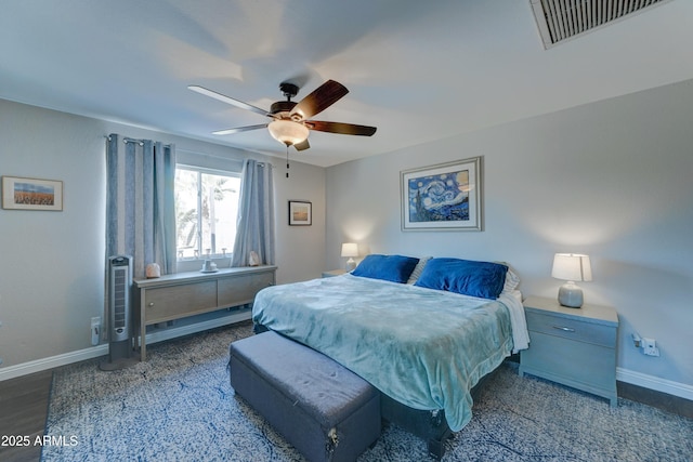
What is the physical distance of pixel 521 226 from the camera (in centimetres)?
293

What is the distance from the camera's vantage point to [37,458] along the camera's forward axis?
5.27ft

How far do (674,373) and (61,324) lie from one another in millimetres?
5491

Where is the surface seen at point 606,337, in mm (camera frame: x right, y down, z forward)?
(1988, 810, 2074)

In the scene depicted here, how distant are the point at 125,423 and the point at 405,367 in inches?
78.2

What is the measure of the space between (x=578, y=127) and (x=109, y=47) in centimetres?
380

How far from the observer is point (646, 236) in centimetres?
227

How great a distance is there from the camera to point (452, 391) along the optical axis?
1524mm

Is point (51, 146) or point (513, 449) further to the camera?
point (51, 146)

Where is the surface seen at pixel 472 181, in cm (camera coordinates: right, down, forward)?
(151, -59, 324)

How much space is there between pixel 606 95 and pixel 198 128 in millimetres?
4050

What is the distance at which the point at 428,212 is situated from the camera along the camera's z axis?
12.0ft

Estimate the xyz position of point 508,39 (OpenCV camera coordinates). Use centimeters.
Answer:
(99, -117, 166)

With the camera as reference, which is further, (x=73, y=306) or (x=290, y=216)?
(x=290, y=216)

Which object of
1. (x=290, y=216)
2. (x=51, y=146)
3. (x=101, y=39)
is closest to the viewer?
(x=101, y=39)

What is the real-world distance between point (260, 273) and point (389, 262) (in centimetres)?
179

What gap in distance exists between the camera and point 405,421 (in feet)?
5.54

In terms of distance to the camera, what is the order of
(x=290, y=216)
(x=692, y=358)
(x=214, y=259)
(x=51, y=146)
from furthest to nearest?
(x=290, y=216) → (x=214, y=259) → (x=51, y=146) → (x=692, y=358)

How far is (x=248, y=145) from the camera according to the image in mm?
3816

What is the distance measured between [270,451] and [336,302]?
111 centimetres

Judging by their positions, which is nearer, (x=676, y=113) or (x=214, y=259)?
(x=676, y=113)

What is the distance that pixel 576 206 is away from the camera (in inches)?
102

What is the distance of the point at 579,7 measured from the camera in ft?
4.55
